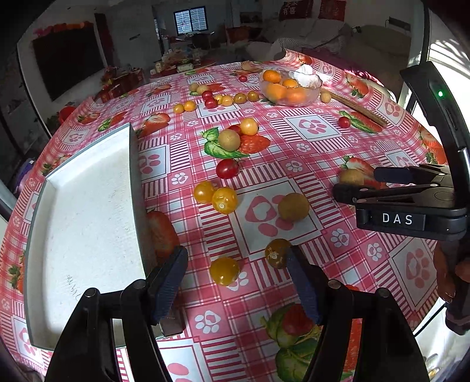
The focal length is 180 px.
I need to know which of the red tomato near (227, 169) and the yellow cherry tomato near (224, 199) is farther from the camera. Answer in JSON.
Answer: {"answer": "red tomato"}
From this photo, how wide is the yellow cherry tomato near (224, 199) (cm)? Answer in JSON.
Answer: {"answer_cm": 2.2}
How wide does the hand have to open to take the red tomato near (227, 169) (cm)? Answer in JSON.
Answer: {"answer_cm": 2.3}
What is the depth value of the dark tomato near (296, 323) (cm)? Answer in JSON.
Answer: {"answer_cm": 9.6}
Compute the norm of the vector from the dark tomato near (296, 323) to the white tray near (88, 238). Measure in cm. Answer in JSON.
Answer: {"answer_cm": 21.7}
